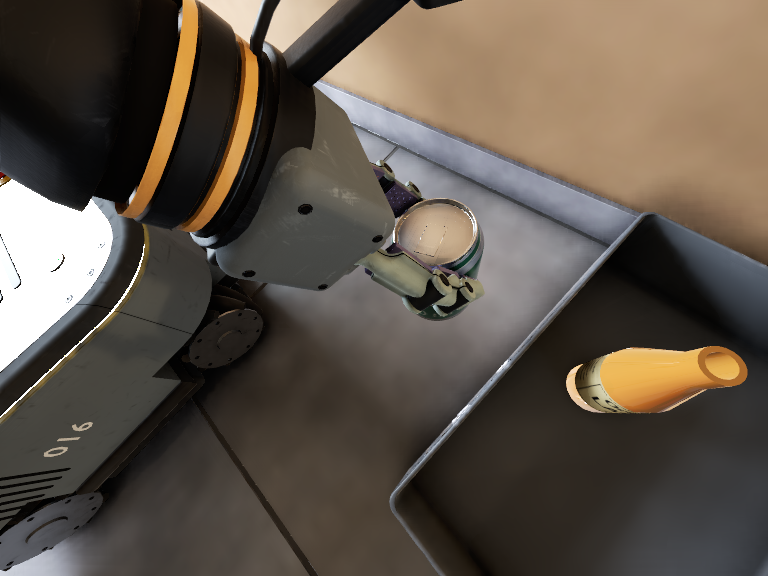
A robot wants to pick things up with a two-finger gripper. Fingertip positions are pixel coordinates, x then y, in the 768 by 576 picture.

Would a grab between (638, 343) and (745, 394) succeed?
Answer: Yes

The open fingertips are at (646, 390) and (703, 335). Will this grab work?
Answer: Yes

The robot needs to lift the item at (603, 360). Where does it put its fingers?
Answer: [[655, 340], [696, 411]]

